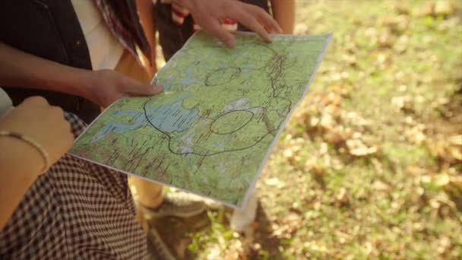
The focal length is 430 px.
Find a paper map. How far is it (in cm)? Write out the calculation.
Position in the image: (207, 115)
Edge pixels: (98, 163), (328, 40)
Apparent span = sqrt((328 - 98)^2 + (163 - 40)^2) = 261 px
Physical span: about 45.0 cm
Distance = focal length * physical span / apparent span = 430 * 45.0 / 261 = 74.1 cm
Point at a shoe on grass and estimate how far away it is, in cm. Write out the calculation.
Position in the image: (175, 206)
Edge pixels: (141, 210), (204, 203)
Apparent span = sqrt((204 - 141)^2 + (210 - 203)^2) = 63 px
Physical span: about 21.5 cm
Distance = focal length * physical span / apparent span = 430 * 21.5 / 63 = 146.7 cm
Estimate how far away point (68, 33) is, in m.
0.798
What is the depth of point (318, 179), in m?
1.454
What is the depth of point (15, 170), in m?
0.551
